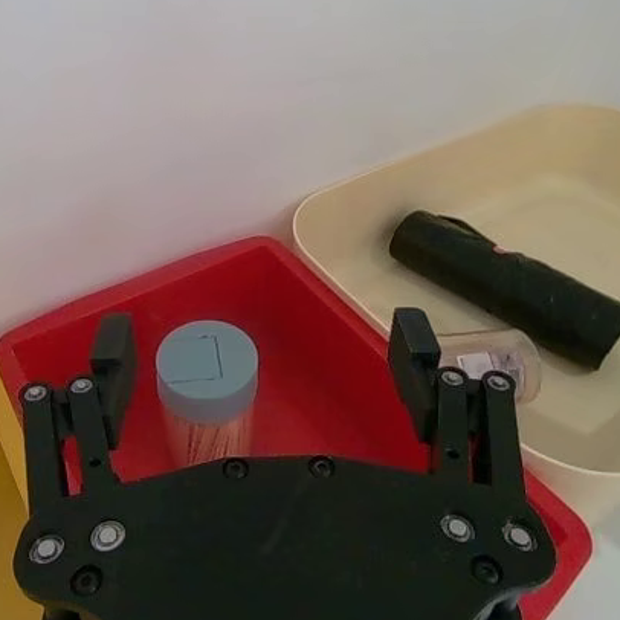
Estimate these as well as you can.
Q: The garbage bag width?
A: Somewhere near 4.9 centimeters.
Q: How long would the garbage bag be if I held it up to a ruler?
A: Around 17.0 centimeters long.
